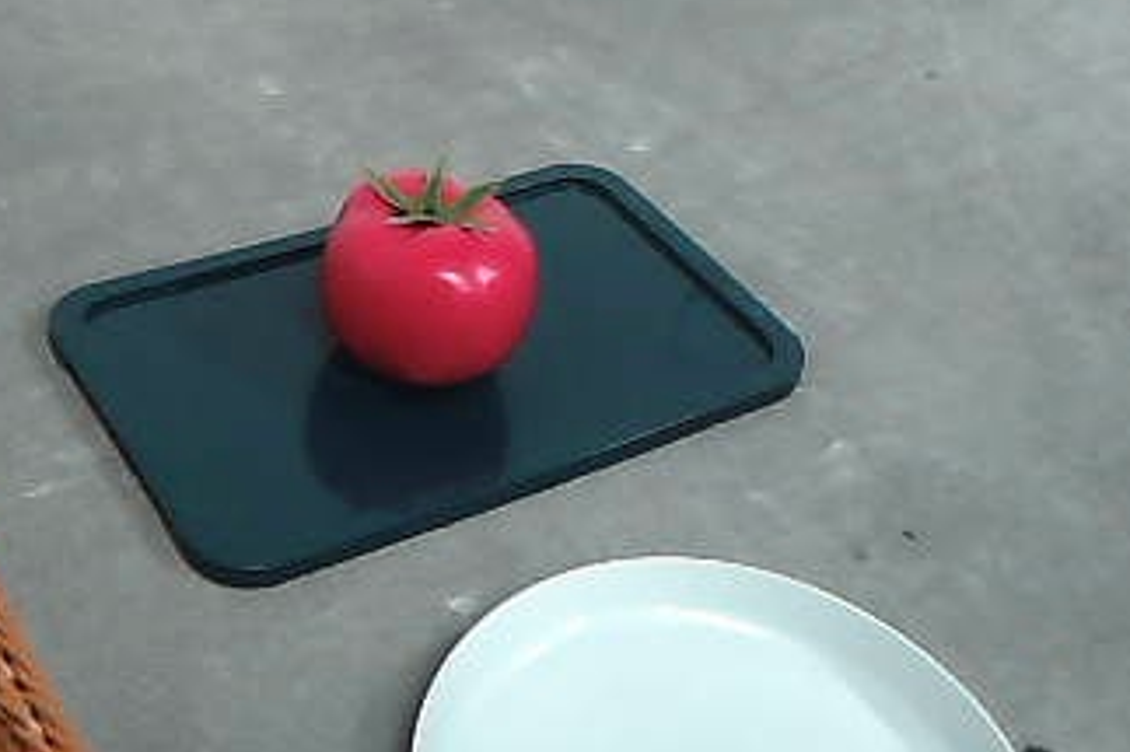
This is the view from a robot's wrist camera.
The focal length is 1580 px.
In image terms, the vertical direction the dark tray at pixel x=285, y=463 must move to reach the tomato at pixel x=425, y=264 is up.
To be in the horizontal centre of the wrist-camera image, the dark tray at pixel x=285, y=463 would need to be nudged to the right.
